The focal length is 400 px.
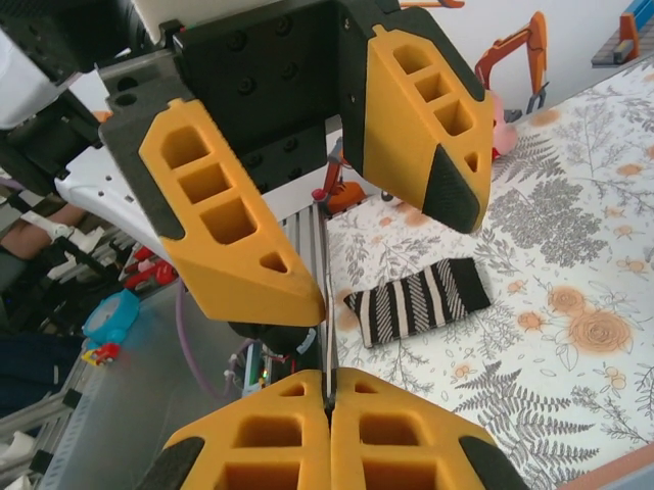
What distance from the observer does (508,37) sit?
2.029 ft

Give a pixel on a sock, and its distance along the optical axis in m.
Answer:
(420,299), 0.465 m

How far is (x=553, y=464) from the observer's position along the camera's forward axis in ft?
0.986

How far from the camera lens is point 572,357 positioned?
13.58 inches

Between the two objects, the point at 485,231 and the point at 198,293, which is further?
the point at 485,231

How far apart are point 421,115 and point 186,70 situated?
72 mm

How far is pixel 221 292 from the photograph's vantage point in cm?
9.9

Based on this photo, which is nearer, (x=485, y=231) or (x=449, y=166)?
(x=449, y=166)

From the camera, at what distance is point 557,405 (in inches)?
12.83

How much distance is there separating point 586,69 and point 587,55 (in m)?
0.023

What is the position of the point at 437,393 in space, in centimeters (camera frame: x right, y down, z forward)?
(10.5, 14.4, 38.5)

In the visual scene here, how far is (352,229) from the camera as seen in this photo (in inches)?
25.64

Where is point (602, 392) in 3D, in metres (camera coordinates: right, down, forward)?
(0.218, 0.118, 0.316)

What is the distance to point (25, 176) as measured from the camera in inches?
14.95

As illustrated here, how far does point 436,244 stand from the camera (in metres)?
0.528

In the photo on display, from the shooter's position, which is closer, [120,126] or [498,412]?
[120,126]

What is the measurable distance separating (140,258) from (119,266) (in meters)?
0.209

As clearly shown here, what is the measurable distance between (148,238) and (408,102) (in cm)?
36.2
